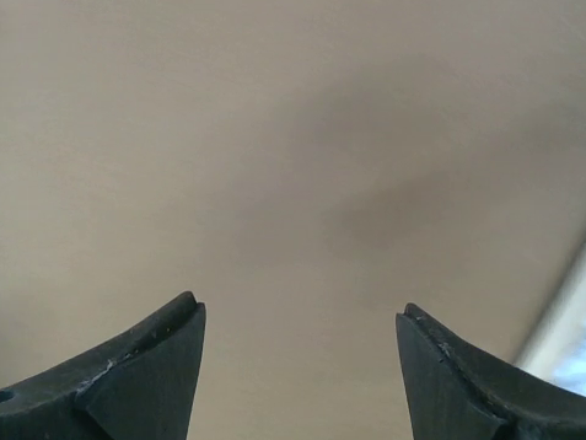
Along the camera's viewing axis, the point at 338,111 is 223 mm out.
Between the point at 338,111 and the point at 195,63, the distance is 71 mm.
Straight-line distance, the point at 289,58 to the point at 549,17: 109 mm.
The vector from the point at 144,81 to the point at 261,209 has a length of 84 mm.
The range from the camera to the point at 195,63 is 234 mm.
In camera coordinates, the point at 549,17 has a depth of 191 mm.
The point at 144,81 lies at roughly 243 mm from the camera.
